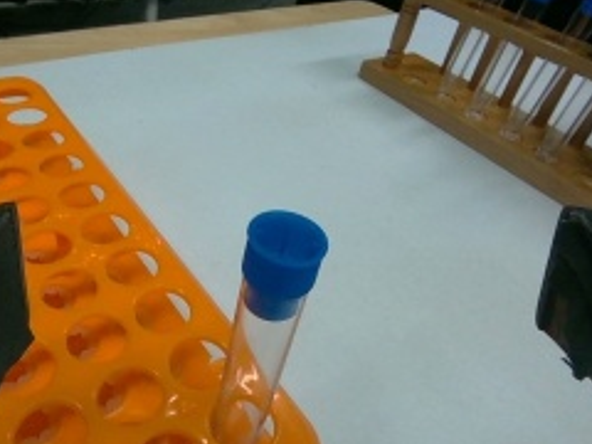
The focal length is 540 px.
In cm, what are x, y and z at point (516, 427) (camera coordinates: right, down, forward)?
(8.7, 8.2, 22.7)

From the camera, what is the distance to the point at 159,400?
14.7cm

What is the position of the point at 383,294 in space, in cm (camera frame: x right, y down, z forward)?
(4.2, 3.5, 27.0)

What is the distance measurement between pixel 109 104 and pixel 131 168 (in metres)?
0.077

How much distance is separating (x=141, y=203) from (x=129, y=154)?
1.88 inches

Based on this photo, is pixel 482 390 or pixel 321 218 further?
pixel 321 218

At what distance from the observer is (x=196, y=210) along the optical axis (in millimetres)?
289

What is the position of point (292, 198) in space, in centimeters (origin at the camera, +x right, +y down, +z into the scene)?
(-0.3, -1.4, 31.4)

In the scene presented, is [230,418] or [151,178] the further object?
[151,178]

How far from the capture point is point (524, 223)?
344 millimetres

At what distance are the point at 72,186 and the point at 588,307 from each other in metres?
0.185

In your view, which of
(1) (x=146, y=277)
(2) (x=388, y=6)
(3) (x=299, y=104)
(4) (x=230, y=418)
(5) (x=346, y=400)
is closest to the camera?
(4) (x=230, y=418)

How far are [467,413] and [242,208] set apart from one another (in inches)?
5.82

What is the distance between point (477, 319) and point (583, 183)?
0.154 metres

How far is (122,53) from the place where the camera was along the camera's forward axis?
0.420m

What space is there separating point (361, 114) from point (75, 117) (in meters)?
0.210

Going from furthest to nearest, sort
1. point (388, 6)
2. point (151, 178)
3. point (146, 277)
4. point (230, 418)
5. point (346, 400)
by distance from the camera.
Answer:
point (388, 6)
point (151, 178)
point (346, 400)
point (146, 277)
point (230, 418)

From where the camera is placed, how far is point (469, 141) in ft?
1.333

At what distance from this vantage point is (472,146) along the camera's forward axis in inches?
16.01

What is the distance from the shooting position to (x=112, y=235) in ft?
0.645

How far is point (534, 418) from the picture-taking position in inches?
9.17

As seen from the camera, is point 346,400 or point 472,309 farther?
point 472,309

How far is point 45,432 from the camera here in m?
0.136
